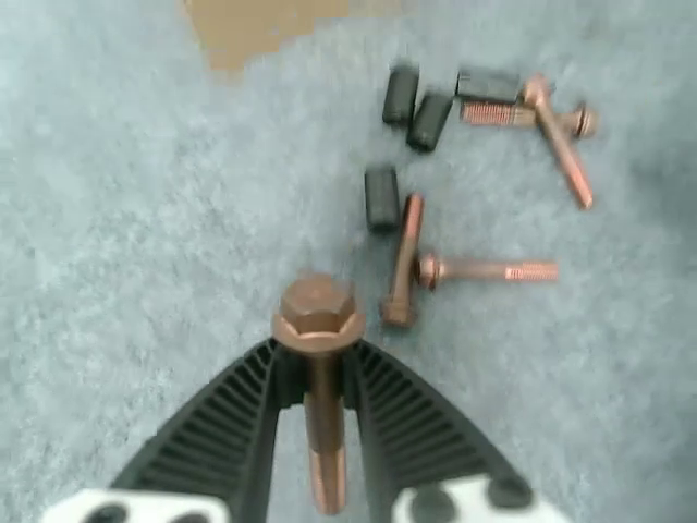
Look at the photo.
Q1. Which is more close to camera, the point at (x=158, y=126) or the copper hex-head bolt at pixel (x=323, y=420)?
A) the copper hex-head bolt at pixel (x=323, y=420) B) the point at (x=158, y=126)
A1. A) the copper hex-head bolt at pixel (x=323, y=420)

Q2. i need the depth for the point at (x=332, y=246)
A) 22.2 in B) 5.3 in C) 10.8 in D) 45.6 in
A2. C) 10.8 in

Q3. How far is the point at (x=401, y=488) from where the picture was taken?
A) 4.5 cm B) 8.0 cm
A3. B) 8.0 cm

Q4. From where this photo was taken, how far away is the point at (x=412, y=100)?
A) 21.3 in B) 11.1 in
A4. B) 11.1 in

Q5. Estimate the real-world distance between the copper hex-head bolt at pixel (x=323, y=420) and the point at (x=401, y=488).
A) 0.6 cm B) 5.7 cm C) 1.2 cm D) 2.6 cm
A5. B) 5.7 cm

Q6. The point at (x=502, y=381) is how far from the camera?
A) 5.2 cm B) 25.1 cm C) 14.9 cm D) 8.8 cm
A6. B) 25.1 cm

